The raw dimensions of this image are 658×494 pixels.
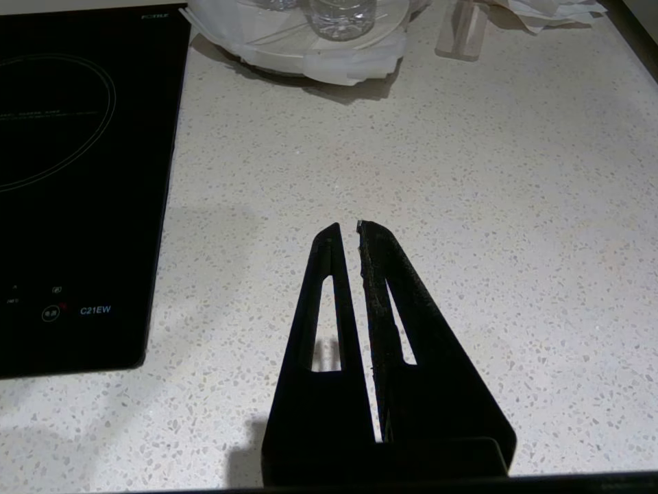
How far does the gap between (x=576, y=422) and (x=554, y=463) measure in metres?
0.03

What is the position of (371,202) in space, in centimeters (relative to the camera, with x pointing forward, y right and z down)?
(34.9, 3.3, -3.5)

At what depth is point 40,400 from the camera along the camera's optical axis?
27.1 centimetres

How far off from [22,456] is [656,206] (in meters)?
0.47

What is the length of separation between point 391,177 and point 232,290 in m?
0.15

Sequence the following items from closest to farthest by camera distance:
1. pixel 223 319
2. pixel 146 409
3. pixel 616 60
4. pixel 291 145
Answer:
pixel 146 409 → pixel 223 319 → pixel 291 145 → pixel 616 60

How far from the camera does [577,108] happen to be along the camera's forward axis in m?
0.40

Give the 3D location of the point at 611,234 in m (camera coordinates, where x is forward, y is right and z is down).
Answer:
(0.332, 0.210, -0.009)

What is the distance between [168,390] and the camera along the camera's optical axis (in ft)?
0.90

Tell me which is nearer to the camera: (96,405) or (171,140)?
(96,405)

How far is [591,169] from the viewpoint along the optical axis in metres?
0.36

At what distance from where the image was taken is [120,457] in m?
0.25

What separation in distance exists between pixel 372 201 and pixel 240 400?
0.17 m

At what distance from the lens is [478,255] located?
32.3cm

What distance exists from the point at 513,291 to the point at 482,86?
21.4 centimetres

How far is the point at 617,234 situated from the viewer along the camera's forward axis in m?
0.33

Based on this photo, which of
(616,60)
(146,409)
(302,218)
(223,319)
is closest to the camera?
(146,409)

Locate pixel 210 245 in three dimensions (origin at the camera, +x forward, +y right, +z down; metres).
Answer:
(0.329, -0.088, -0.001)

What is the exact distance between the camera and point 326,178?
363 mm

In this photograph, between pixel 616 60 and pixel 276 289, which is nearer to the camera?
pixel 276 289

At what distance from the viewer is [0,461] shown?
0.830 ft

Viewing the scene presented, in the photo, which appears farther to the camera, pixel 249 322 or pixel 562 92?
pixel 562 92

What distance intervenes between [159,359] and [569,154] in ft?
1.17
